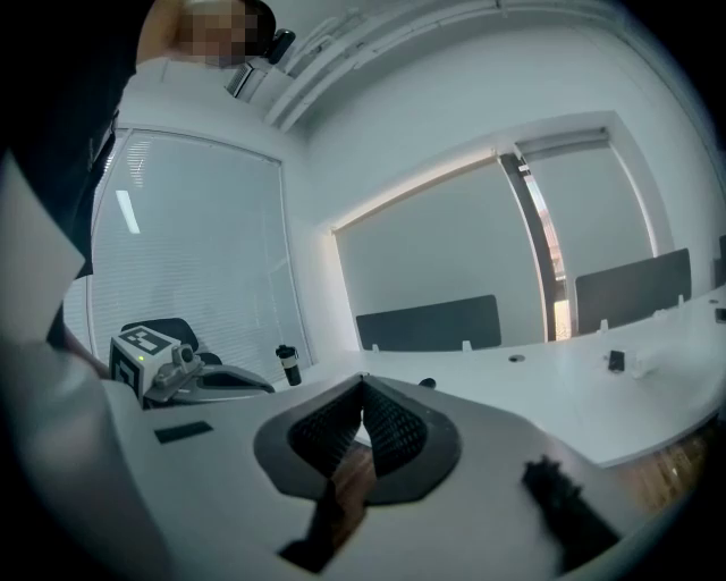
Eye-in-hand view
Prompt: nearer the camera? the spot at pixel (344, 300) or the spot at pixel (505, 376)
Response: The spot at pixel (505, 376).

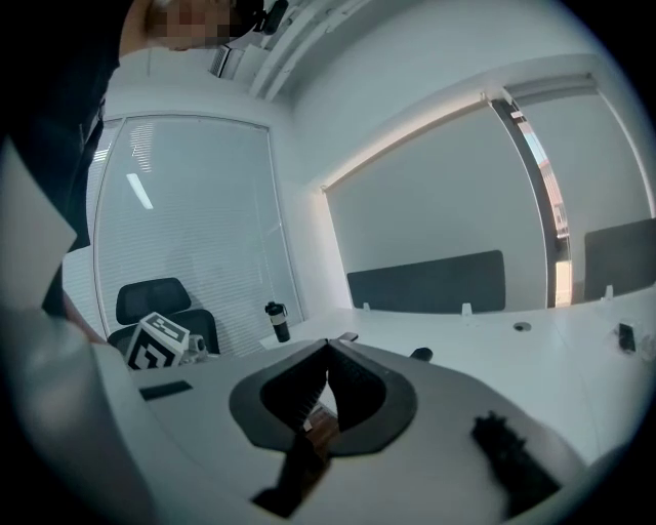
Prompt: nearer the camera? the spot at pixel (308, 165) or the spot at pixel (439, 239)
Response: The spot at pixel (439, 239).

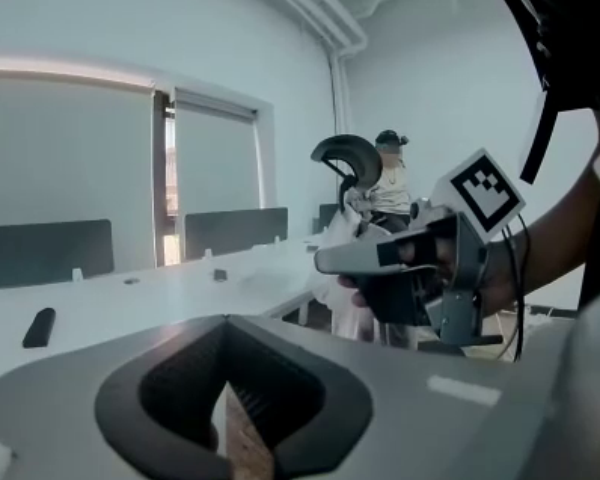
Prompt: nearer the camera? the spot at pixel (160, 319) or the spot at pixel (415, 304)
Response: The spot at pixel (415, 304).

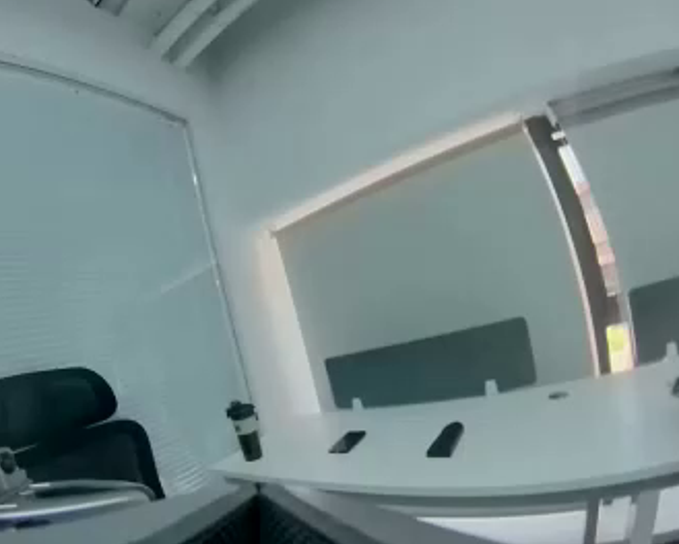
Prompt: nearer the camera? the spot at pixel (207, 209) or the spot at pixel (75, 310)
Response: The spot at pixel (75, 310).

